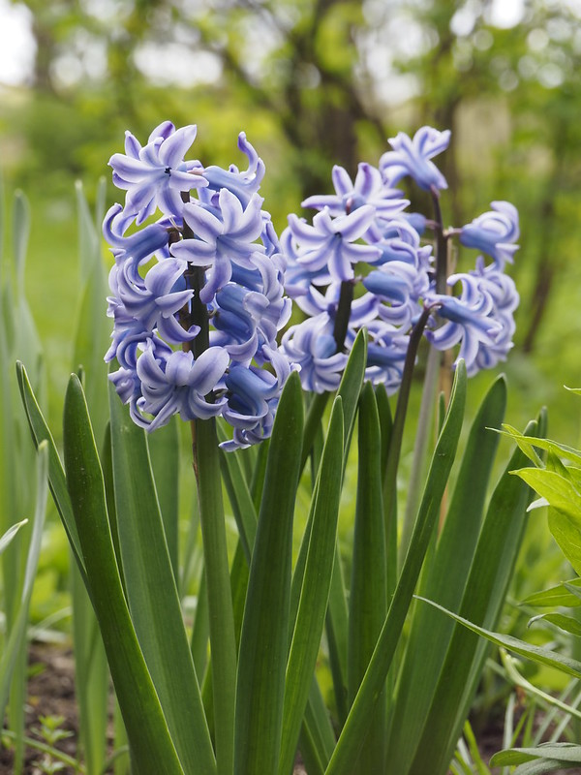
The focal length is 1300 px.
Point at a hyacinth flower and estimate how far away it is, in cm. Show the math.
Position in the image: (395, 274)
Endpoints: (283, 336), (513, 208)
Span in the image = √((513 - 283)² + (336 - 208)²) = 263 px
Actual span ≈ 10.1 cm
Distance from the camera = focal length × actual span / span in the image = 1300 × 10.1 / 263 = 49.9 cm
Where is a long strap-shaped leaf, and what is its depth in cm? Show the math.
Position in the image: (53, 464)
Endpoints: (18, 361), (88, 588)
Span in the image = √((88 - 18)² + (588 - 361)²) = 238 px
Actual span ≈ 8.1 cm
Distance from the camera = focal length × actual span / span in the image = 1300 × 8.1 / 238 = 44.2 cm
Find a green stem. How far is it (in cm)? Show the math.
Position in the image: (215, 542)
Endpoints: (186, 193), (229, 774)
Span in the image = √((229 - 186)² + (774 - 193)²) = 583 px
Actual span ≈ 19.9 cm
Distance from the camera = focal length × actual span / span in the image = 1300 × 19.9 / 583 = 44.4 cm
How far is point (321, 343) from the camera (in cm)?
49.1
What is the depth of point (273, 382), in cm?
43.3
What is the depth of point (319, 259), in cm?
47.4
